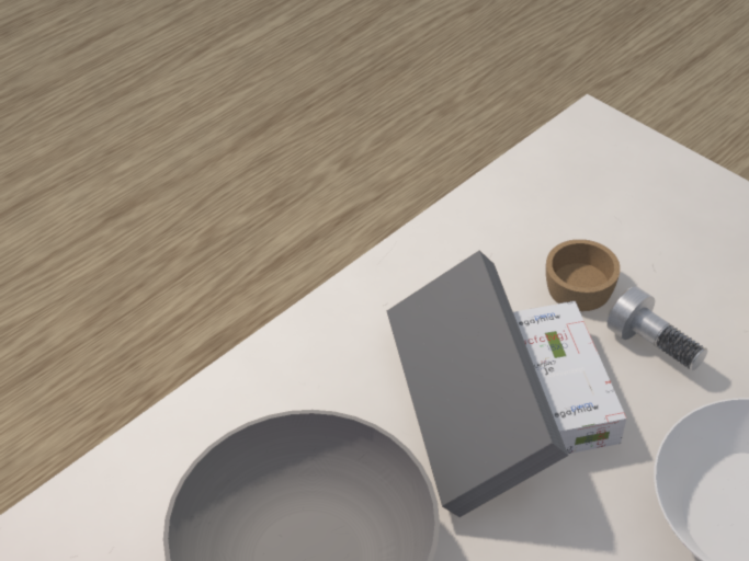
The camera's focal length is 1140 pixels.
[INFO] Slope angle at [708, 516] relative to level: 0°
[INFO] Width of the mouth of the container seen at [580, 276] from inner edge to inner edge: 4.7 cm
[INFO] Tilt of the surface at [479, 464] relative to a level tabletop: 35°
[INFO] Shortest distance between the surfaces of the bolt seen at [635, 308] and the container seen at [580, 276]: 1.6 cm
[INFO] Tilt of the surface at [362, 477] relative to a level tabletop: 41°
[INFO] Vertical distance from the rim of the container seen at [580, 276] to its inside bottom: 2.0 cm
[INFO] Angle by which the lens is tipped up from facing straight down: 43°
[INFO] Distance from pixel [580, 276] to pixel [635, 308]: 7.3 cm
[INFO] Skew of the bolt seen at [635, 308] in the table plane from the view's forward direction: 41°
